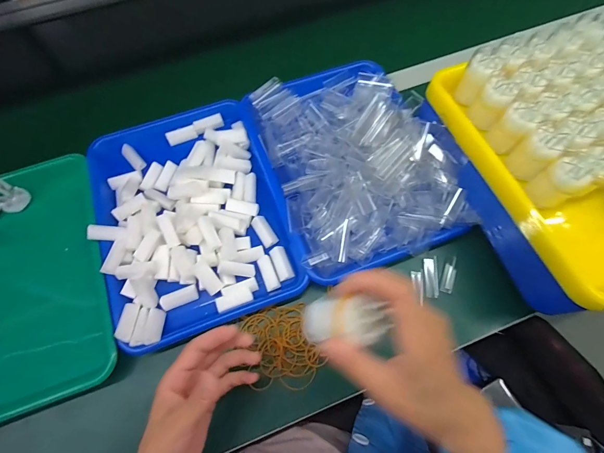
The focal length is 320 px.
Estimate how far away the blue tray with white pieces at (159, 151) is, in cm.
45.3
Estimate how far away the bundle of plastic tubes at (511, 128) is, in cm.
38.1
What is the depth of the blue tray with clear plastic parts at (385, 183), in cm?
45.5
